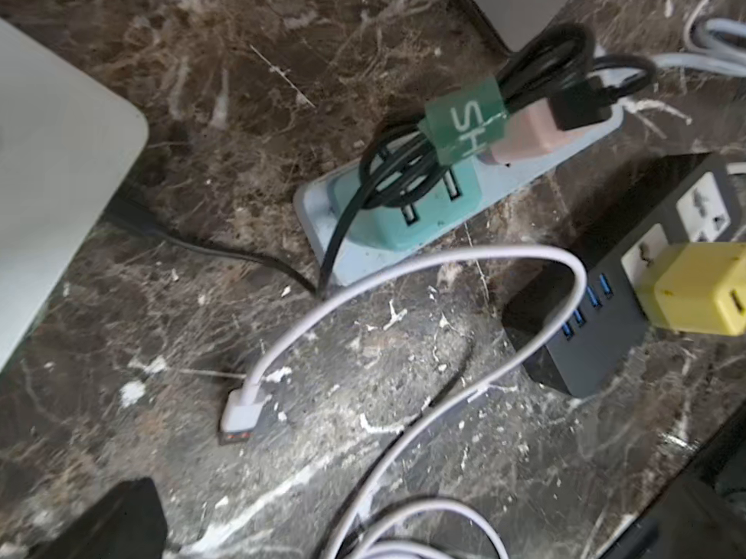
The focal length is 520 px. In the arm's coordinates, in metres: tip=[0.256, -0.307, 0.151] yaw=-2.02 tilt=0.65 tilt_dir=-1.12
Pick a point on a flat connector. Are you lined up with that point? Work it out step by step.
Flat connector: pixel (242, 419)
Going straight down, the gripper lands at: (271, 357)
Offset right in the picture ≈ -0.010 m
Offset up in the picture ≈ -0.025 m
Picture right, in the arm's axes = (cos(yaw), sin(yaw)) = (cos(-2.02), sin(-2.02)) = (-0.434, -0.901)
Picture up, in the arm's axes = (-sin(yaw), cos(yaw)) = (0.901, -0.434)
Move = offset right * picture right + offset up * picture up = -0.010 * (-0.434, -0.901) + (-0.025) * (0.901, -0.434) = (-0.018, 0.020) m
Goal = tip + move = (0.256, -0.307) + (-0.018, 0.020) = (0.238, -0.287) m
Distance to move = sqrt((-0.018)^2 + 0.020^2) = 0.027 m
Lined up (within 0.02 m)? 0.027 >= 0.02, so no
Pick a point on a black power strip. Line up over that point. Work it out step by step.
Black power strip: pixel (577, 339)
Going straight down, the gripper lands at: (271, 357)
Offset right in the picture ≈ 0.144 m
Offset up in the picture ≈ -0.003 m
Picture right, in the arm's axes = (cos(yaw), sin(yaw)) = (cos(-2.02), sin(-2.02)) = (-0.434, -0.901)
Picture up, in the arm's axes = (-sin(yaw), cos(yaw)) = (0.901, -0.434)
Move = offset right * picture right + offset up * picture up = 0.144 * (-0.434, -0.901) + (-0.003) * (0.901, -0.434) = (-0.065, -0.128) m
Goal = tip + move = (0.256, -0.307) + (-0.065, -0.128) = (0.191, -0.435) m
Distance to move = sqrt((-0.065)^2 + (-0.128)^2) = 0.144 m
Lined up already (within 0.02 m)? 0.144 >= 0.02, so no
